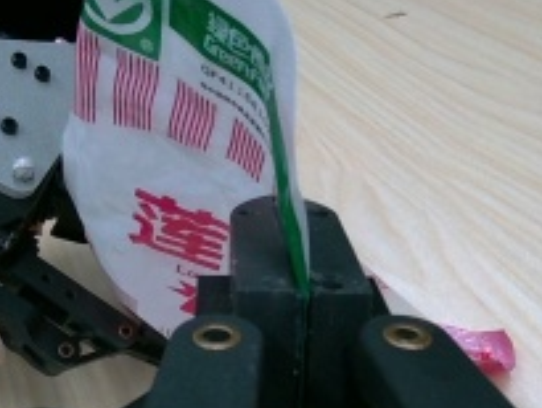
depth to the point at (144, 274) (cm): 16.2
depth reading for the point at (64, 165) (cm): 15.2
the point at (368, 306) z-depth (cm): 8.0
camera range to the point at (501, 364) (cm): 21.5
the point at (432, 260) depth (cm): 26.5
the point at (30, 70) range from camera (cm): 15.2
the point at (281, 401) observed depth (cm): 8.1
